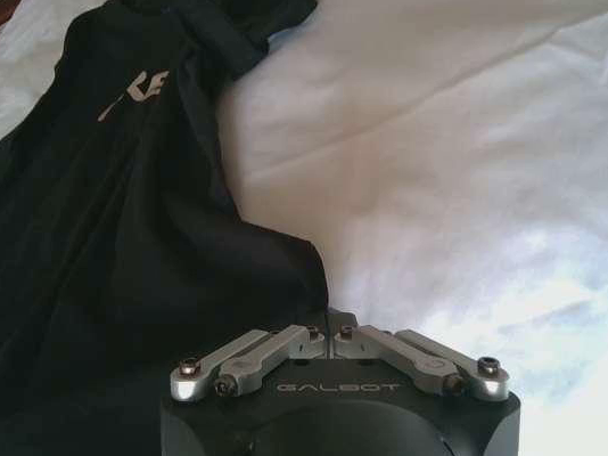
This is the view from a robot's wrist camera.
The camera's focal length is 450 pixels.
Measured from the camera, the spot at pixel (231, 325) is 26 cm away.
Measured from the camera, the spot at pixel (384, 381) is 13 cm away.
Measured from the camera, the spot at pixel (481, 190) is 23 cm away.
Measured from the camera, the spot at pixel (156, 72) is 49 cm away.
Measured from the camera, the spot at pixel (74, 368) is 28 cm away.
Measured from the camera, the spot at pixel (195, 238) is 29 cm away.
